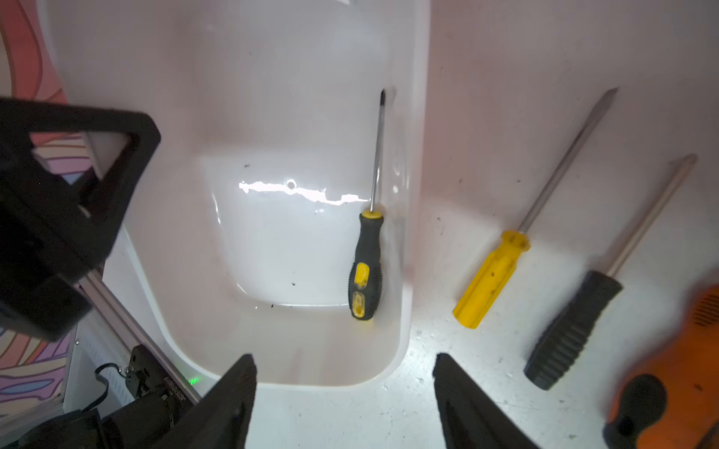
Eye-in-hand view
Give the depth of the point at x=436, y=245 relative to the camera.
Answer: Around 0.190 meters.
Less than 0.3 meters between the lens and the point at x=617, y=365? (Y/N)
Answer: Y
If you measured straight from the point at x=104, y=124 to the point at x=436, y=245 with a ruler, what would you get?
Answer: Estimated: 0.210 meters.
